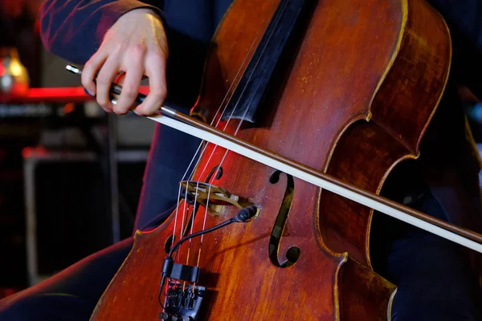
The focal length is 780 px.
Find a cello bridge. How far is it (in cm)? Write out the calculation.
Location: (211, 195)
Edge pixels: (181, 186), (252, 205)
Apparent span = √((252 − 181)² + (205 − 186)²) = 73 px
Physical span ≈ 10.1 cm
Distance from the camera = focal length × physical span / apparent span = 780 × 10.1 / 73 = 107.9 cm
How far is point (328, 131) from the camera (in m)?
1.12
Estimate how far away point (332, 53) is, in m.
1.19
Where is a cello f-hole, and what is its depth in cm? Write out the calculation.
Location: (282, 225)
Edge pixels: (281, 172), (282, 266)
Apparent span = √((282 − 281)² + (266 − 172)²) = 94 px
Physical span ≈ 12.8 cm
Distance from the camera = focal length × physical span / apparent span = 780 × 12.8 / 94 = 106.2 cm
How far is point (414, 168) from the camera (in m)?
1.33
